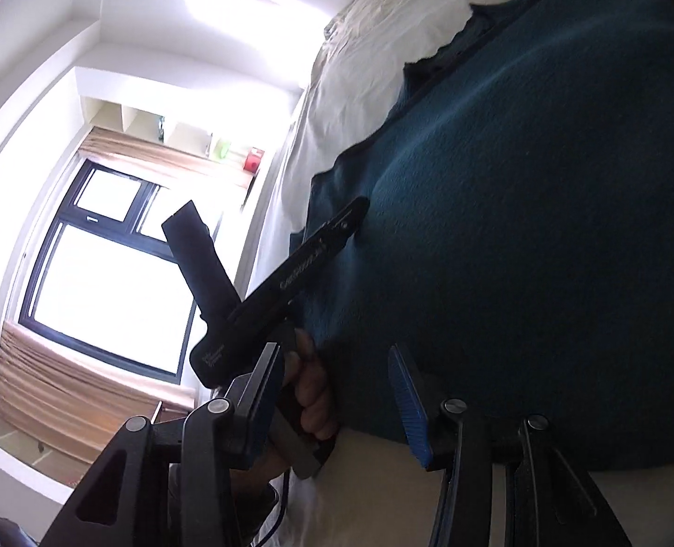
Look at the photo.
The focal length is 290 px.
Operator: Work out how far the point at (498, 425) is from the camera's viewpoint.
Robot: 0.06 meters.
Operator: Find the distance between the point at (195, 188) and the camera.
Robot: 1.94 meters.
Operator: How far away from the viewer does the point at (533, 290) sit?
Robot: 0.07 meters.
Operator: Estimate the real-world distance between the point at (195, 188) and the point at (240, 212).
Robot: 0.44 meters.
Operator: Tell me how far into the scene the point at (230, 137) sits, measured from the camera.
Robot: 1.73 meters.
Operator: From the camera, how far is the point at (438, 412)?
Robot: 0.07 meters.
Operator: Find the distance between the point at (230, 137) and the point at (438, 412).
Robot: 2.07 meters.
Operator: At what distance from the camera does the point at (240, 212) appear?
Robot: 1.96 meters.
